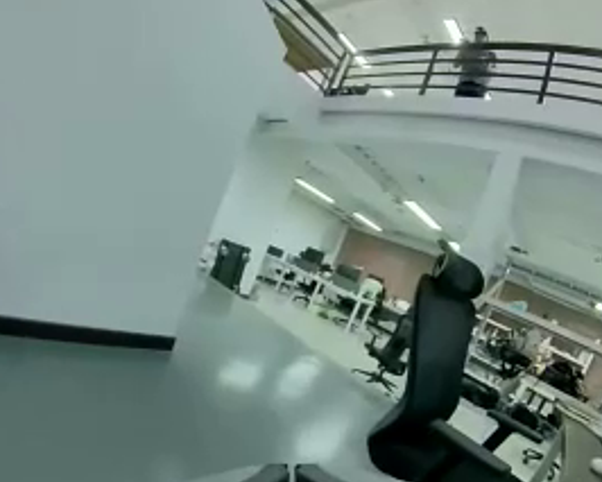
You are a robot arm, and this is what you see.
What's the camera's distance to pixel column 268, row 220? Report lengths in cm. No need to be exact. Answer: 529 cm
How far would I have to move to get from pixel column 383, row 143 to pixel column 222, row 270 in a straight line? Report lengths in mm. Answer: 2832 mm
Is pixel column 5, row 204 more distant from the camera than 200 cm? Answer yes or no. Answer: no
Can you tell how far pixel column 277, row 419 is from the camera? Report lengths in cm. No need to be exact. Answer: 178 cm
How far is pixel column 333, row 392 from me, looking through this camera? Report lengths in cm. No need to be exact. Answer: 263 cm
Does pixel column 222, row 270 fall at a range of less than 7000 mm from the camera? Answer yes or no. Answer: yes
